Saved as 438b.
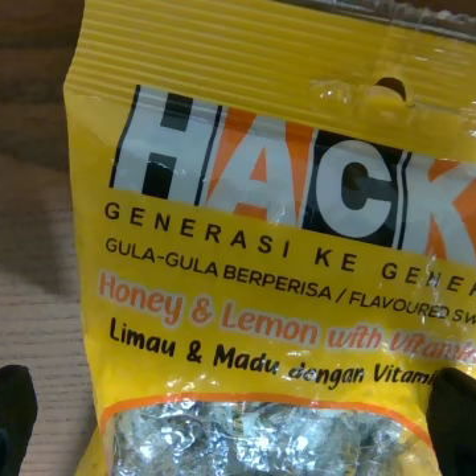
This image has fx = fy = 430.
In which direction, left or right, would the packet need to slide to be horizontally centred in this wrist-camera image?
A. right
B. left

B

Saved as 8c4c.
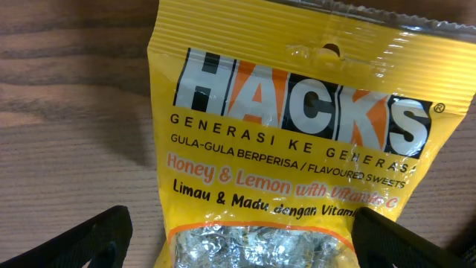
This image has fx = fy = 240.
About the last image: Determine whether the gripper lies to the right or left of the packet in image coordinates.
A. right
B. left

B

